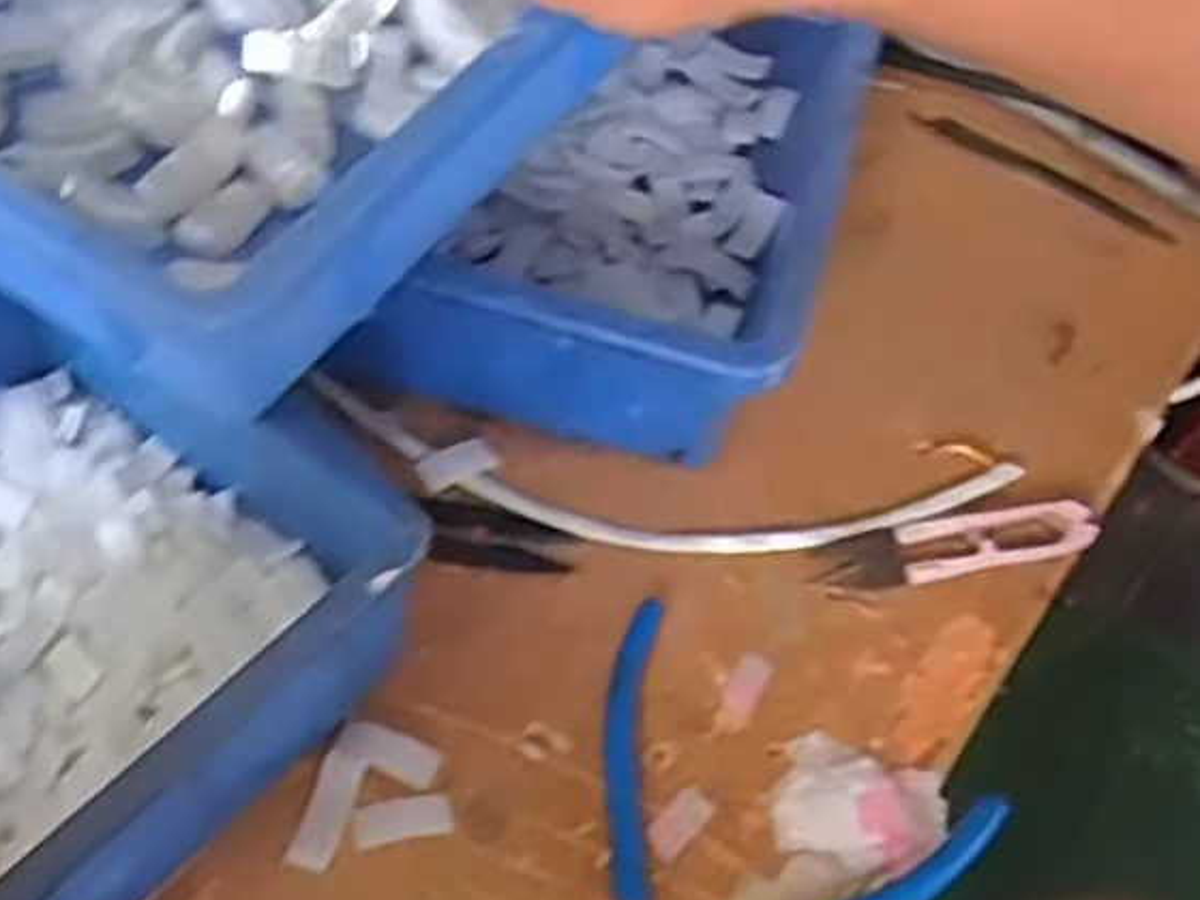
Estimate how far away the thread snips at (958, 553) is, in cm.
47.4
